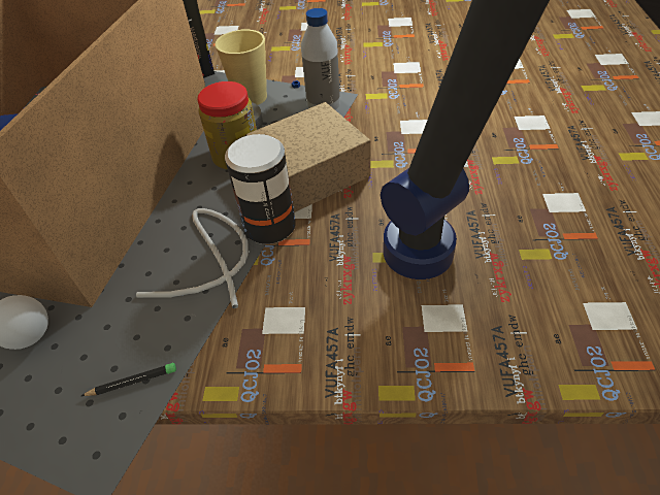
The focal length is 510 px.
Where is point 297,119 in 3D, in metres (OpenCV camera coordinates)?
(-0.044, -0.175, 0.702)

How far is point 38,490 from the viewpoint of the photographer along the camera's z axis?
136.5 cm

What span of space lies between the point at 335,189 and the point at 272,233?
118 mm

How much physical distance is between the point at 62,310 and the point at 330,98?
18.89 inches

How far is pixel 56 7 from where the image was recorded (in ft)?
2.419

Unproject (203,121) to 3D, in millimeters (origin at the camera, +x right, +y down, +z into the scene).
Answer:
(-167, -167, 679)

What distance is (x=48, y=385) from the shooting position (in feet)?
1.722

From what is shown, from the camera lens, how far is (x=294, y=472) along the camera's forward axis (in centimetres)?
135.7

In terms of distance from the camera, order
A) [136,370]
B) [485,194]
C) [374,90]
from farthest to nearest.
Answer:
1. [374,90]
2. [485,194]
3. [136,370]

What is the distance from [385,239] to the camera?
58.8cm

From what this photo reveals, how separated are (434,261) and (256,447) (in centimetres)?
104.7

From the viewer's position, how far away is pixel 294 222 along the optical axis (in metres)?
0.641

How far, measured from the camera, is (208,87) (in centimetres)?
68.9

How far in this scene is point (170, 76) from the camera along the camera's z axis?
0.688 m

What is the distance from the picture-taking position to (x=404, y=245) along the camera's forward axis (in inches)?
22.68

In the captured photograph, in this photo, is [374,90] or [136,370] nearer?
[136,370]

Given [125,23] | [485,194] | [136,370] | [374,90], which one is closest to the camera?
[136,370]

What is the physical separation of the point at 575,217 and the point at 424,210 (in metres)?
0.254

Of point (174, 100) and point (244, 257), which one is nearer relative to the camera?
point (244, 257)

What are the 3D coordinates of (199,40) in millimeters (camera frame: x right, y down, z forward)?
(-218, -346, 861)

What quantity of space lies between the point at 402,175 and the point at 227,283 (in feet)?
0.771

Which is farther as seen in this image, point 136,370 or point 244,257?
point 244,257

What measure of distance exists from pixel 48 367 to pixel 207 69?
57.4 cm
